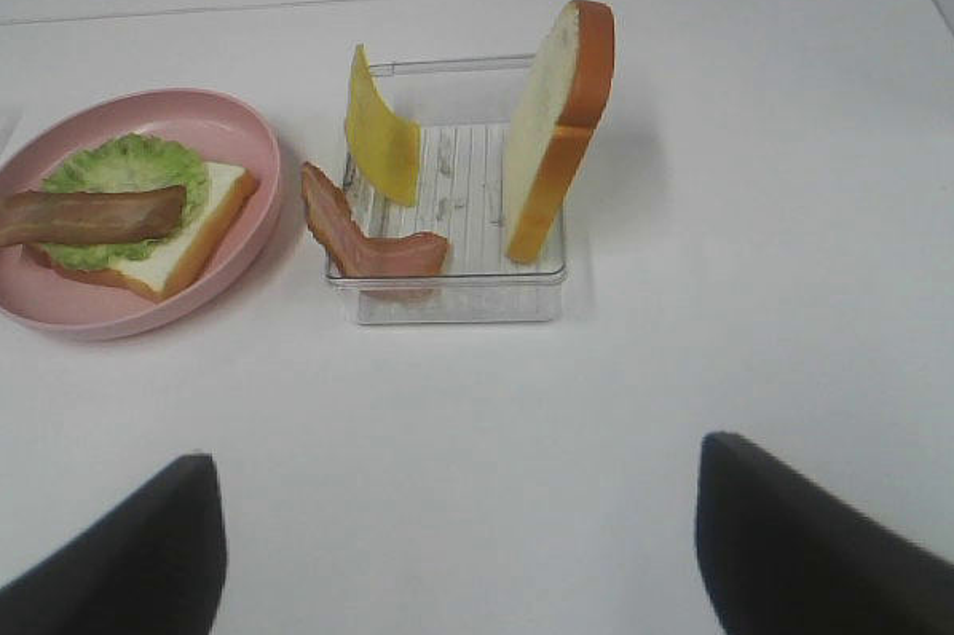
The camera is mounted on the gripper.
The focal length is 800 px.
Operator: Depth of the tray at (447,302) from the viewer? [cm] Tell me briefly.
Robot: Depth: 44.7cm.
